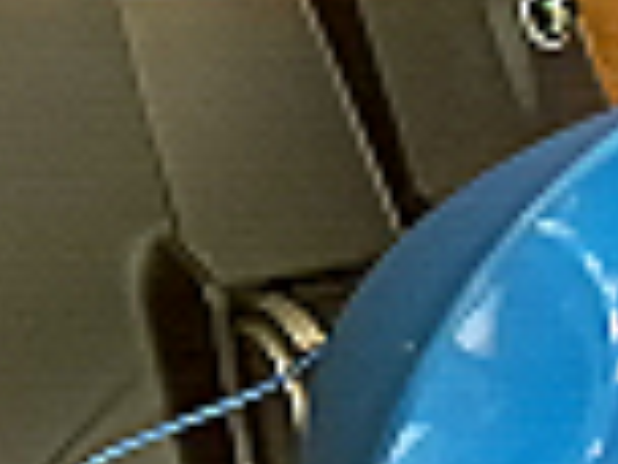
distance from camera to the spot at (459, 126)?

around 59.9 centimetres

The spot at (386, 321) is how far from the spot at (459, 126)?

around 47.4 centimetres

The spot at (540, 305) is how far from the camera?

around 18.3 centimetres

